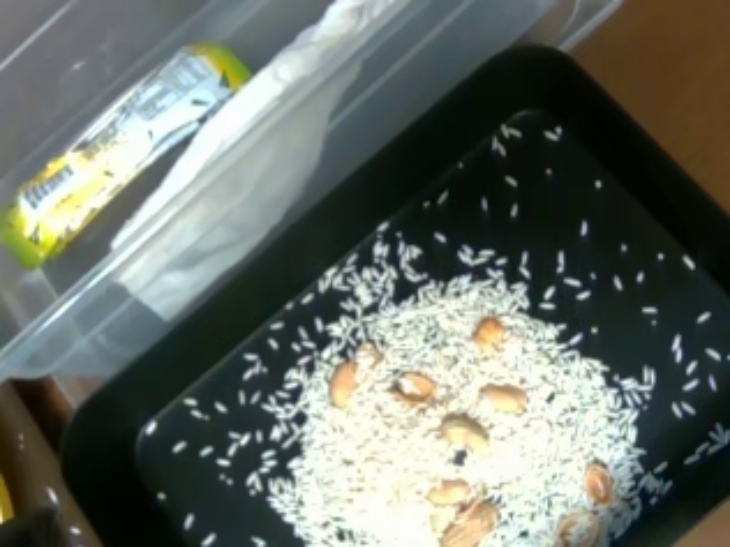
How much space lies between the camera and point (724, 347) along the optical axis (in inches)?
11.51

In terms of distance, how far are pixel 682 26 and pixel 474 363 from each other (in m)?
0.179

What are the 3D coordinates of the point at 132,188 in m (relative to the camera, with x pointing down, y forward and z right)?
(-0.039, 0.361, -0.107)

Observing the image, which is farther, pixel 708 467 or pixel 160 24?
pixel 160 24

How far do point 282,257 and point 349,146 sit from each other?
0.055m

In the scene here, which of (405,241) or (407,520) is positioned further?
(405,241)

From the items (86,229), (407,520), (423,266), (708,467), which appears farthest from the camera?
(86,229)

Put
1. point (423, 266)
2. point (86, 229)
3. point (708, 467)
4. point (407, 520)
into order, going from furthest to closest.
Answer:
point (86, 229), point (423, 266), point (407, 520), point (708, 467)

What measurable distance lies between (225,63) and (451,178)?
117mm

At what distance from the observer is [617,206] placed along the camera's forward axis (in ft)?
1.039

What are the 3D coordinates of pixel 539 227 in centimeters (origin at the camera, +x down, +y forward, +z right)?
(-2.0, 32.4, 7.7)

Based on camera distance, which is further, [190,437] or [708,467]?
[190,437]

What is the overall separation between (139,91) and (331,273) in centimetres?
12.2

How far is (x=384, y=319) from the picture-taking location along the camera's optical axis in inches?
13.06

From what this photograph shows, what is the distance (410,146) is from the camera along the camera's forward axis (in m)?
0.317

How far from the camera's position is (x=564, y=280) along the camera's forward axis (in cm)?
31.5

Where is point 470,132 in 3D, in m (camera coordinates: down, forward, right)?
(-0.062, 0.331, 0.047)

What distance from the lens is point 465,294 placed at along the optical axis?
0.325 m

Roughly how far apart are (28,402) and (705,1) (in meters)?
0.367

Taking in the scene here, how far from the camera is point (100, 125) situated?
35.7cm

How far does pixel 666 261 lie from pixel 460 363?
0.318 ft

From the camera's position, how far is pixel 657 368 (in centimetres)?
29.7

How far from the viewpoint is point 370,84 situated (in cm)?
30.0
